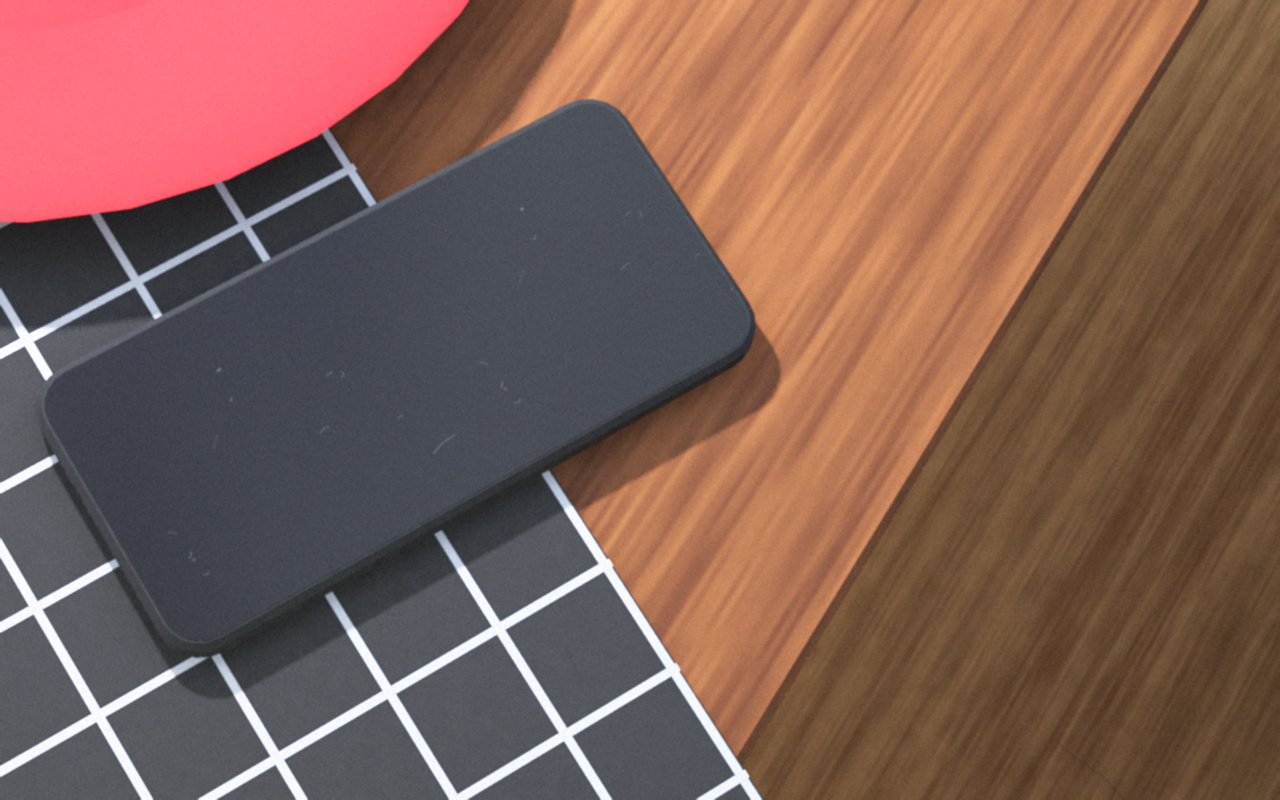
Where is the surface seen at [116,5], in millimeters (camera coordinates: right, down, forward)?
(-120, -91, 634)

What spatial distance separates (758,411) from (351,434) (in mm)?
92

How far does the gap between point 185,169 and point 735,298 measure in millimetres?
125

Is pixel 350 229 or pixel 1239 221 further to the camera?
pixel 1239 221

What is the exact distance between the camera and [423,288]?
2.011ft

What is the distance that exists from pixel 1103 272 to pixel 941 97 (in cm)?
69.6

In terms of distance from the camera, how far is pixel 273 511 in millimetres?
593

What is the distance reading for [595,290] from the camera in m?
0.617

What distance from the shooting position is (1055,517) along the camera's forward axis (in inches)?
50.63

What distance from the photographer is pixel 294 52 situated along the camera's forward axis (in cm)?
62.4

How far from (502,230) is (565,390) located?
0.040 metres

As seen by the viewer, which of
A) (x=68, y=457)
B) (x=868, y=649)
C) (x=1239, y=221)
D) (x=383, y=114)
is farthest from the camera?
(x=1239, y=221)

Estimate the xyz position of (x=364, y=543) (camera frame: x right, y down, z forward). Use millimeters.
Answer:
(-59, 31, 592)

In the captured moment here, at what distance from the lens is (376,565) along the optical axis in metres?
0.597

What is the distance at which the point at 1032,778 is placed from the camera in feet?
4.078

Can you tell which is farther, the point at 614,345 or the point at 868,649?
the point at 868,649

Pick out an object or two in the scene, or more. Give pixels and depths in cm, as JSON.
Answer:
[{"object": "phone", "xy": [392, 375], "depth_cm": 60.5}]

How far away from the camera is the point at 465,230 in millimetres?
619
